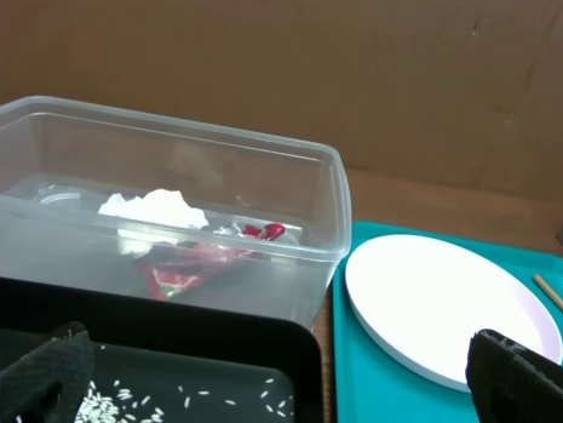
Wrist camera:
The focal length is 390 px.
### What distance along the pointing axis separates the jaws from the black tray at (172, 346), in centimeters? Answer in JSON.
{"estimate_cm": 13.3}

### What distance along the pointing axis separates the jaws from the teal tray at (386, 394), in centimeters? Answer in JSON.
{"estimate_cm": 12.1}

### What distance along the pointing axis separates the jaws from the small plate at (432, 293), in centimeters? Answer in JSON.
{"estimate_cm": 23.0}

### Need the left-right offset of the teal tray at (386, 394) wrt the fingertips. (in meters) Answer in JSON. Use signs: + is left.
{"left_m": -0.075}

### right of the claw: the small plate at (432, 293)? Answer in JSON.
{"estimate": true}

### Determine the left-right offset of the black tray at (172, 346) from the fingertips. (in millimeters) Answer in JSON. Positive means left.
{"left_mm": 77}

